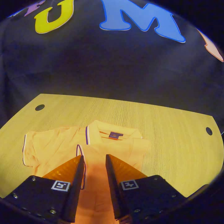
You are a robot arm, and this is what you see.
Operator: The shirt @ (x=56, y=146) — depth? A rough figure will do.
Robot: 9 inches
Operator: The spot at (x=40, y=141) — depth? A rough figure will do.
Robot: 9 inches
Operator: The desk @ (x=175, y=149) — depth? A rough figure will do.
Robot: 9 inches
